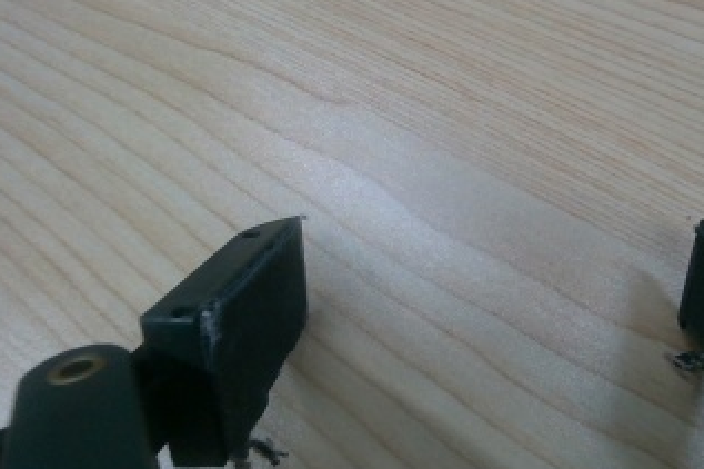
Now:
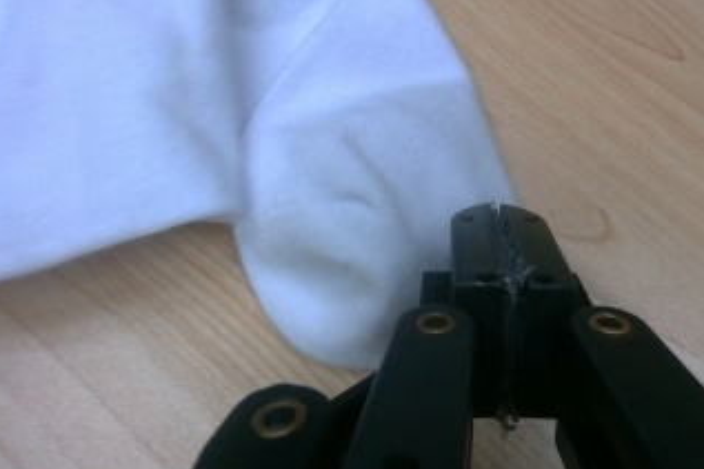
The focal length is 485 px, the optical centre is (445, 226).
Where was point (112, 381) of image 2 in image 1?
out of view
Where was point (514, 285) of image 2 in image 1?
on the gripper
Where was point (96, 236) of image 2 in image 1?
out of view
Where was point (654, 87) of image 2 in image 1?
out of view
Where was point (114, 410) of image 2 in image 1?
[74, 1]
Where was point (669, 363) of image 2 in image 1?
on the gripper
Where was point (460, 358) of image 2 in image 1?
on the gripper
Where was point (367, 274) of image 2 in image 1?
out of view
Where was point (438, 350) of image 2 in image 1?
on the gripper
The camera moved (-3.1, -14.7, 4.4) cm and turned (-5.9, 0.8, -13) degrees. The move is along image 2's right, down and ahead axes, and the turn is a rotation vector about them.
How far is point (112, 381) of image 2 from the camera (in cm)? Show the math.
Same point in image 1: out of view, so can't triangulate
Depth by eye ~ 9.8 cm
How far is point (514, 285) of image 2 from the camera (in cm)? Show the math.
Same point in image 1: it moves with the camera, so can't triangulate
Depth by eye ~ 7.8 cm
